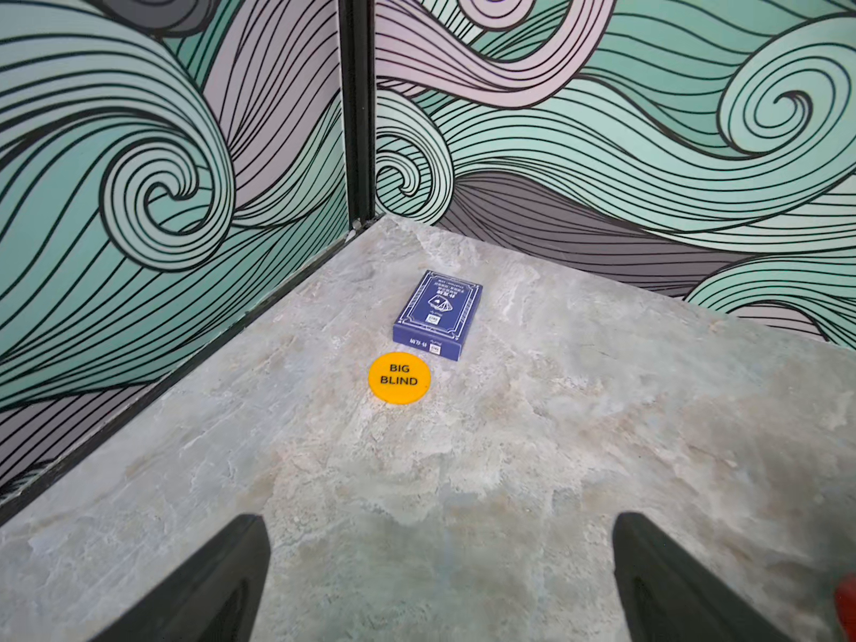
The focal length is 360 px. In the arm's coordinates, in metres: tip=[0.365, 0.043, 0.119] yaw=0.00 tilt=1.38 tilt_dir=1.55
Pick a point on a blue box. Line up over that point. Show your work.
Blue box: at (432, 324)
Where the gripper would land: below the picture
Offset right in the picture ≈ 0.003 m
Offset up in the picture ≈ 0.194 m
Picture right, in the arm's axes = (cos(yaw), sin(yaw)) = (cos(0.00), sin(0.00)) = (1.000, 0.000)
Picture up, in the arm's axes = (-sin(yaw), cos(yaw)) = (0.000, 1.000)
Move = offset right × picture right + offset up × picture up = 0.003 × (1.000, 0.000) + 0.194 × (0.000, 1.000) = (0.003, 0.194) m
Goal = tip + move = (0.365, 0.043) + (0.003, 0.194) = (0.368, 0.237) m
Distance to move = √(0.003² + 0.194²) = 0.194 m
Lined up to begin with (within 0.02 m)? 0.194 ≥ 0.02, so no
